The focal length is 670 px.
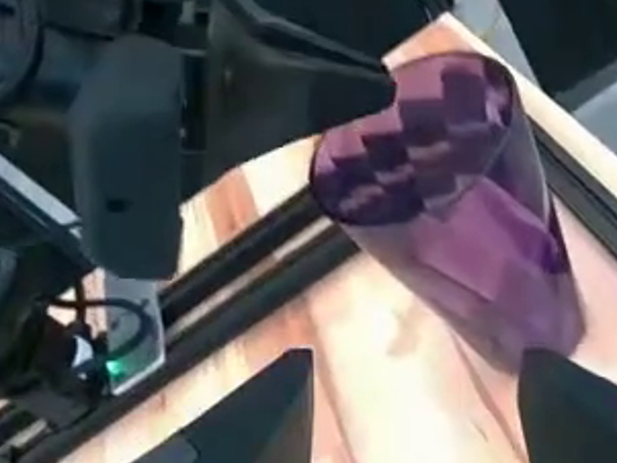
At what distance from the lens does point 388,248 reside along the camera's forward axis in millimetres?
250

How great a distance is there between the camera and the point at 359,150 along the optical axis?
0.863 ft

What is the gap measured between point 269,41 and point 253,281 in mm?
259

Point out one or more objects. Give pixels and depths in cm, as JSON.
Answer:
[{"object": "cup", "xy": [462, 193], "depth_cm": 24.0}]

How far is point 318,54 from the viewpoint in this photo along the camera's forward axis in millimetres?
264

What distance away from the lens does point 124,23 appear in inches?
8.65

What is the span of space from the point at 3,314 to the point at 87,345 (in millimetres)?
94

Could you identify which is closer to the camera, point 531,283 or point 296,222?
point 531,283

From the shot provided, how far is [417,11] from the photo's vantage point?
128.4cm

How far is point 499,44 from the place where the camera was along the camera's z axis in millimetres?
1412

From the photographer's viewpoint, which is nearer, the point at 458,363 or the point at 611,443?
the point at 611,443

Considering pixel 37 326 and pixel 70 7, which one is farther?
pixel 37 326

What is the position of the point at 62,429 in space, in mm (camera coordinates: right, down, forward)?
(-183, 149, 503)

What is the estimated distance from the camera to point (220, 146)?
239 mm

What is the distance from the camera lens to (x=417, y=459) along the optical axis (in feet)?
1.149

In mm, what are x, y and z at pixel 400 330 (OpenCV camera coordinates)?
(58, 62, 409)

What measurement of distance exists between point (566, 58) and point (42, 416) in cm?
134.2

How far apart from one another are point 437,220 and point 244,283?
0.284m
